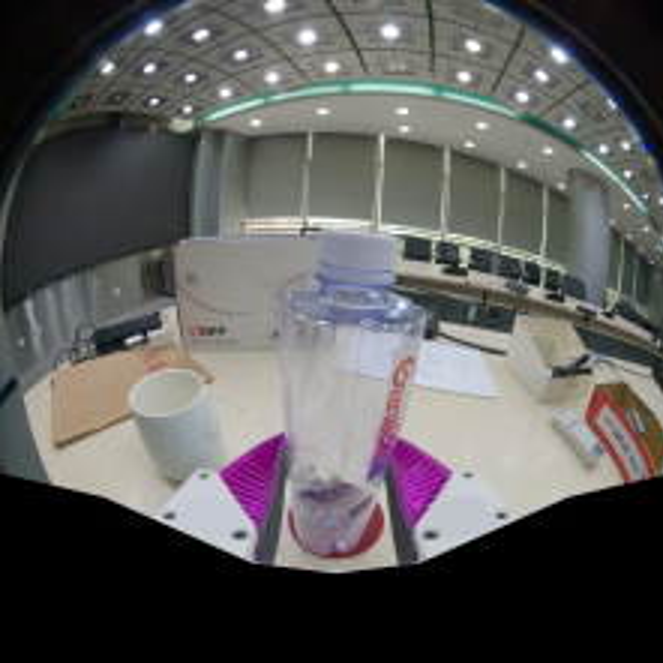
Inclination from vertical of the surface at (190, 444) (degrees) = 4
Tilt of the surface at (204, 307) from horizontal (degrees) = 89
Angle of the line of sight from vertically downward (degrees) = 68
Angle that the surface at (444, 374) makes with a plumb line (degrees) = 89
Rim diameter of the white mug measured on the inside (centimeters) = 7.8
